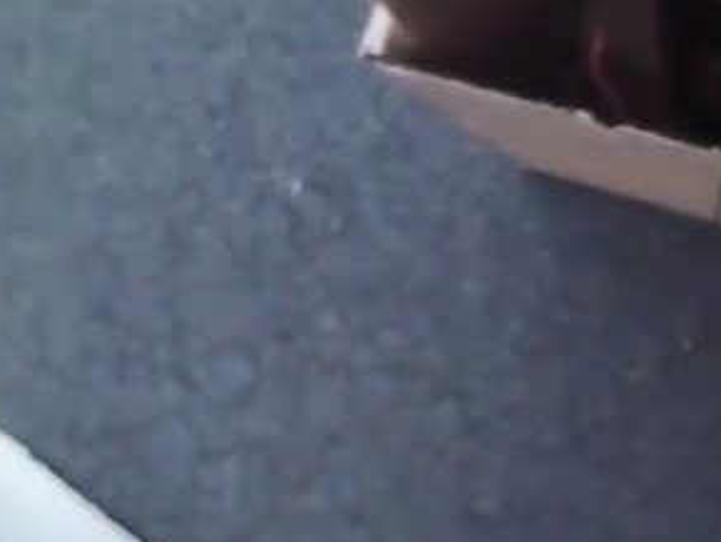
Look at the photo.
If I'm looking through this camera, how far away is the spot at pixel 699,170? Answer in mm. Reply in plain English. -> I'd estimate 305mm.
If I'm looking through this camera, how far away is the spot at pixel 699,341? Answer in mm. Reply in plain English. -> I'd estimate 353mm.
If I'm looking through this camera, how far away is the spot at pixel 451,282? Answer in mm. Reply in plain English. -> I'd estimate 395mm.
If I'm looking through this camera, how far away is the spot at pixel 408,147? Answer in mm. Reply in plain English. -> I'd estimate 413mm.
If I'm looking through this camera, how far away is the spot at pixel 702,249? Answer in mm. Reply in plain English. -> I'd estimate 359mm.
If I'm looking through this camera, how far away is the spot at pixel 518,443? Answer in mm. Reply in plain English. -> I'd estimate 372mm.
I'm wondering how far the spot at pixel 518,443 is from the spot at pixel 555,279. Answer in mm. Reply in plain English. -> I get 47mm.
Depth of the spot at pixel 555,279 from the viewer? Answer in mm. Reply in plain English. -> 379mm, roughly.
